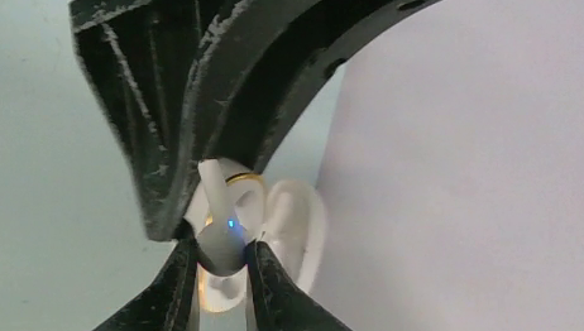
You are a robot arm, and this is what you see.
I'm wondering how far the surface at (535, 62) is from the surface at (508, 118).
around 67 mm
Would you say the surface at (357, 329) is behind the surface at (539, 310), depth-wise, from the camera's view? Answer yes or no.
yes
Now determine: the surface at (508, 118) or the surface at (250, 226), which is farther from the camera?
the surface at (508, 118)
